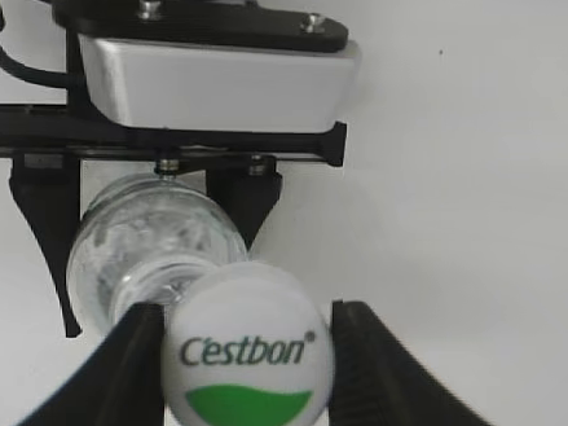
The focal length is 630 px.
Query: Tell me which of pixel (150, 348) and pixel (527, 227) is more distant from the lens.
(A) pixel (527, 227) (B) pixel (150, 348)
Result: A
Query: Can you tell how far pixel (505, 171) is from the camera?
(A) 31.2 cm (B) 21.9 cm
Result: A
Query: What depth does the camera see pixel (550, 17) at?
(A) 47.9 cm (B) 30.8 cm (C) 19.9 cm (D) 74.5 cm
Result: B
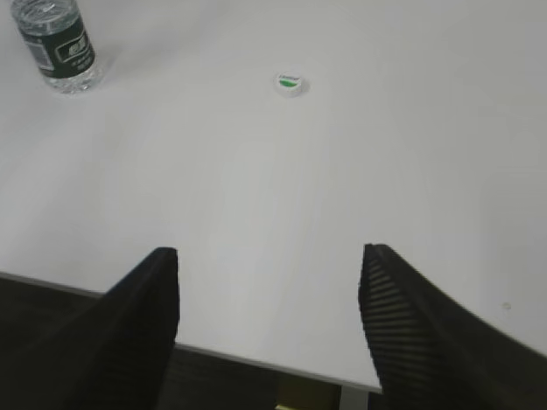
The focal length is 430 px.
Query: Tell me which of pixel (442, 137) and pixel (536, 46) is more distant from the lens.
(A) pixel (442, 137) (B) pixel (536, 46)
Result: B
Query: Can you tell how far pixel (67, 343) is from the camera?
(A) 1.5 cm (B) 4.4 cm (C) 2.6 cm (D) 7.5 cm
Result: D
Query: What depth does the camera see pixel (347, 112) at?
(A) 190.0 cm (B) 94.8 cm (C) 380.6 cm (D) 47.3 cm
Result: D
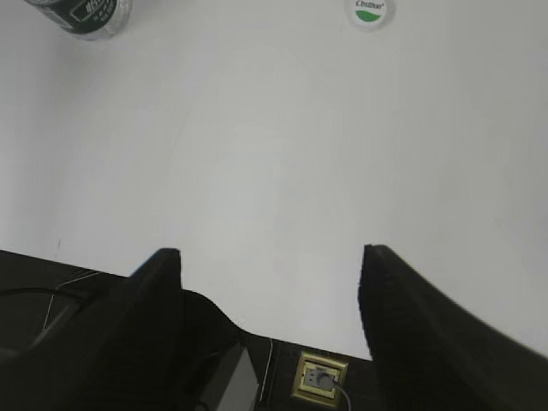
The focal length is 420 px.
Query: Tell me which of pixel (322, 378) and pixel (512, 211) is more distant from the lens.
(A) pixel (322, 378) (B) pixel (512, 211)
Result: A
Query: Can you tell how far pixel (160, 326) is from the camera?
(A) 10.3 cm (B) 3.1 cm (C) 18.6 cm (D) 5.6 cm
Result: A
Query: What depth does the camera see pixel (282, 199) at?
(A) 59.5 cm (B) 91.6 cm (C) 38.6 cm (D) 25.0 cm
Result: C
